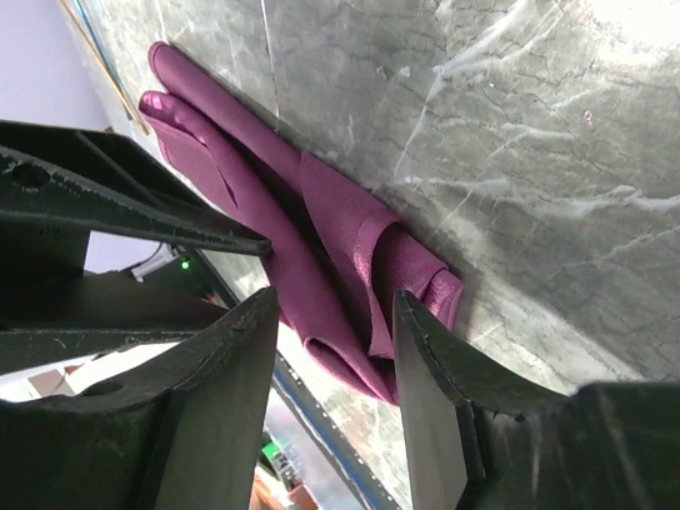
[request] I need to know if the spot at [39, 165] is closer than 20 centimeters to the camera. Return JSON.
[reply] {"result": true}
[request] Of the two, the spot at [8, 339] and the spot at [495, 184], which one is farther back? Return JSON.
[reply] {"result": "spot at [8, 339]"}
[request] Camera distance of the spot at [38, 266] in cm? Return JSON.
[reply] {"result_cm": 19.0}
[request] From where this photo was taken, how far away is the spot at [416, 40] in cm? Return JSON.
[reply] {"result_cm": 12.8}
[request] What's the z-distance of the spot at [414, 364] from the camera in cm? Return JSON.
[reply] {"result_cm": 9.9}
